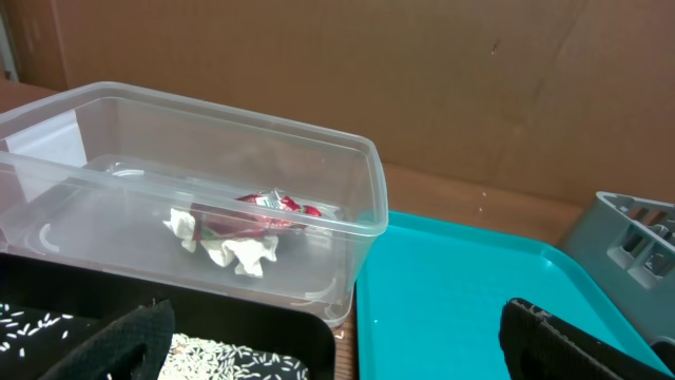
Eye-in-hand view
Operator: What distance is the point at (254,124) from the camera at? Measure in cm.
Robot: 39.4
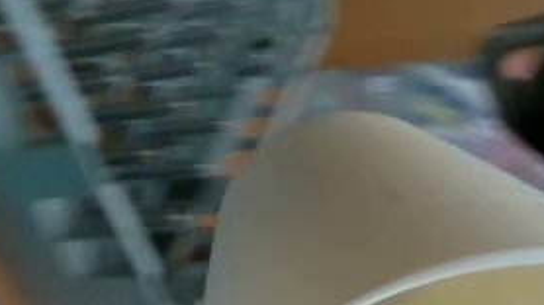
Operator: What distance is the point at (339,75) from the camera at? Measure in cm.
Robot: 96.4
